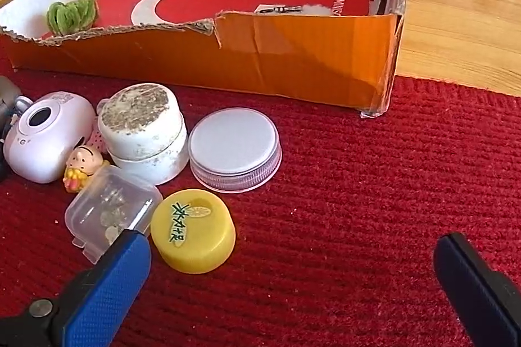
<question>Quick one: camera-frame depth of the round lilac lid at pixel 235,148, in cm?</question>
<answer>Approx. 12.8 cm.</answer>
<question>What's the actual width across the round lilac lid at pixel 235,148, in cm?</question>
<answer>Approx. 3.4 cm.</answer>
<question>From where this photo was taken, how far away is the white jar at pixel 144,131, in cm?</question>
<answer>Approx. 11.1 cm.</answer>
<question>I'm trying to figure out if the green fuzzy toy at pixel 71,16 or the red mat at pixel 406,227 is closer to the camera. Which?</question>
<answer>The red mat.</answer>
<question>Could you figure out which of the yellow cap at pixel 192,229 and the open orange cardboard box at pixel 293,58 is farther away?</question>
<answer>The open orange cardboard box.</answer>
